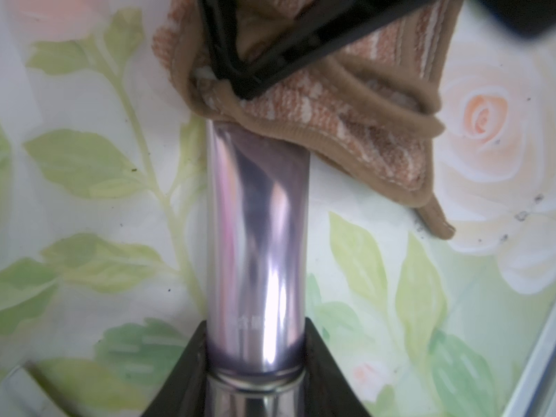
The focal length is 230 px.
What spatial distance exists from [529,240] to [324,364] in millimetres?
132

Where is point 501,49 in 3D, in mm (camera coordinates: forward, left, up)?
(138, -124, 83)

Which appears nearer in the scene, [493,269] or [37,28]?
[37,28]

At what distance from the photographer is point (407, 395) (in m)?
0.111

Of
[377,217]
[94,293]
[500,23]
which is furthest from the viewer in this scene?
[500,23]

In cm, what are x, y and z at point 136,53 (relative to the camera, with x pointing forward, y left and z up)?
(9.8, 6.3, 6.5)

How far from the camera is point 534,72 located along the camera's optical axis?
0.463 feet

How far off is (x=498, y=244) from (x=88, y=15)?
0.220 meters

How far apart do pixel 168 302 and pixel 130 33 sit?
0.368ft

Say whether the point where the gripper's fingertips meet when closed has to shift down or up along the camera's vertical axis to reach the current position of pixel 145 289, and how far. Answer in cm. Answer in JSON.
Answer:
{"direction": "up", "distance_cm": 1.8}

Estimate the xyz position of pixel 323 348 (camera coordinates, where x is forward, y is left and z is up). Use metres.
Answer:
(0.080, -0.015, -0.044)

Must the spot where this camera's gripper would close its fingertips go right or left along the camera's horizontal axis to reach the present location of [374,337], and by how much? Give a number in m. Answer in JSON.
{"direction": "right", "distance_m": 0.050}

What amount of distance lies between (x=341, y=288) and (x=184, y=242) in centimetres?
7.2

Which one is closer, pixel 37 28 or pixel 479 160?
pixel 37 28

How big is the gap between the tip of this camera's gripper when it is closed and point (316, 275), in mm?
34

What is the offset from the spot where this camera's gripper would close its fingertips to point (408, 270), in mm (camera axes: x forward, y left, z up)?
(20, -69, 21)

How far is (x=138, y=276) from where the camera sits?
91 millimetres

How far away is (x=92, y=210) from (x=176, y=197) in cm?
3.3

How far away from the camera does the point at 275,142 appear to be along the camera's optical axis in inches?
3.34

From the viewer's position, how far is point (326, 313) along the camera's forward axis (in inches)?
4.18

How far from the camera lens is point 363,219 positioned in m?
0.113

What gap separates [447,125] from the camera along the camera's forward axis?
0.418ft

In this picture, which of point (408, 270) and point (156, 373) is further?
point (408, 270)

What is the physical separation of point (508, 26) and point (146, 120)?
20.1 centimetres

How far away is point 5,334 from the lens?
79 millimetres

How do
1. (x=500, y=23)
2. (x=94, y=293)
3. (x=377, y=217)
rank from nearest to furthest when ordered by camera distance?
(x=94, y=293) < (x=377, y=217) < (x=500, y=23)

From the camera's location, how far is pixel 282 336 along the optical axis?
0.253 ft
